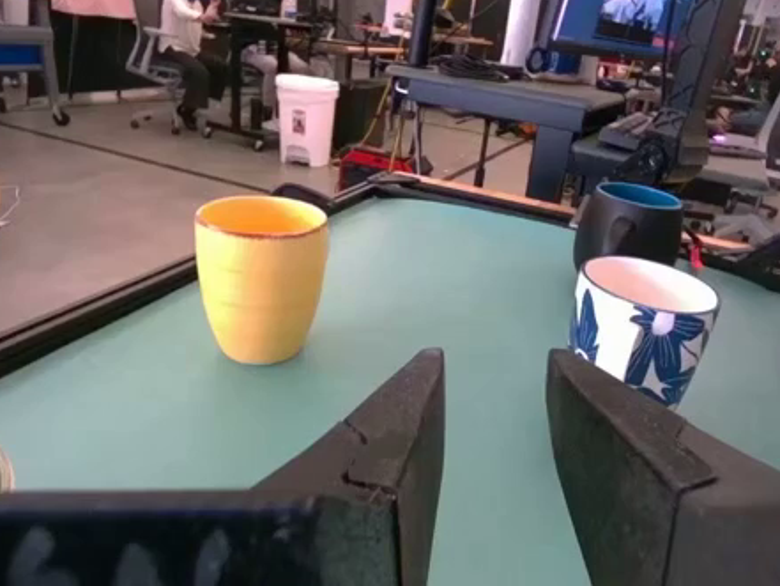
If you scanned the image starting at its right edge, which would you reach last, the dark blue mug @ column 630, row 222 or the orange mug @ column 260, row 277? the orange mug
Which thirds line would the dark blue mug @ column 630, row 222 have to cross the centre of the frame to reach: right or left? left
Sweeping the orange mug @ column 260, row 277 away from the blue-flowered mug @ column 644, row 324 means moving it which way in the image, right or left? left
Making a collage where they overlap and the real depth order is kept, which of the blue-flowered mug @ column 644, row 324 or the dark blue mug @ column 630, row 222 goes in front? the blue-flowered mug
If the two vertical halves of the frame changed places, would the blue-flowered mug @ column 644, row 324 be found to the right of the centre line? no
